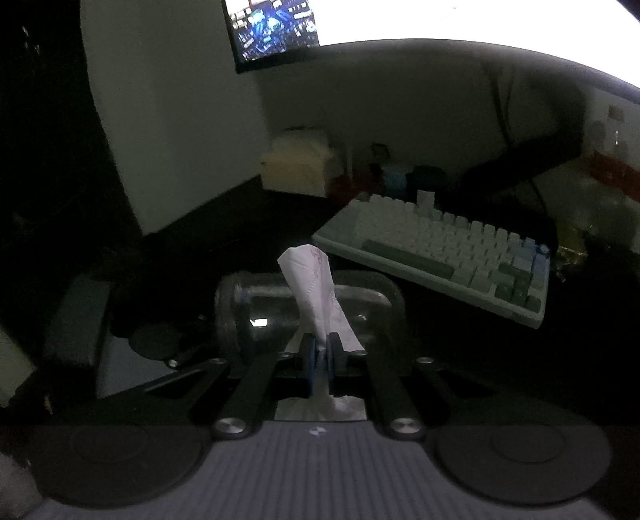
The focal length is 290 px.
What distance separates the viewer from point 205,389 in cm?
6.8

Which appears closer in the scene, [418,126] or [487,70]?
[487,70]

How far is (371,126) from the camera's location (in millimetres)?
575

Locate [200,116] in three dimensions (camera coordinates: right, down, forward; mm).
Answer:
(-402, -519, 867)

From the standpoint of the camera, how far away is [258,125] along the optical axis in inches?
29.92

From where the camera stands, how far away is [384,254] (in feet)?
1.178

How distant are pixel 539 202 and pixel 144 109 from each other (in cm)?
125.8

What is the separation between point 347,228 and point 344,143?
0.323m

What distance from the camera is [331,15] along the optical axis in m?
0.235

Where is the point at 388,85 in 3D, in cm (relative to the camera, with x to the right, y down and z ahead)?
(14.2, -36.1, 49.7)

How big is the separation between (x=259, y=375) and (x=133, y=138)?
1.208 m

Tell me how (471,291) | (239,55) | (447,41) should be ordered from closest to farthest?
(447,41), (471,291), (239,55)

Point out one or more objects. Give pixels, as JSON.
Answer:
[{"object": "clear jar", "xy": [247, 304]}, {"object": "white tissue", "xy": [316, 288]}]

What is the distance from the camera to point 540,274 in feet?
0.924

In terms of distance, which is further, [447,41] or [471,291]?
[471,291]

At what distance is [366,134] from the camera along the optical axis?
0.591 metres

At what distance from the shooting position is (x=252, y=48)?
0.318 metres

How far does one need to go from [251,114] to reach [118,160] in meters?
0.625
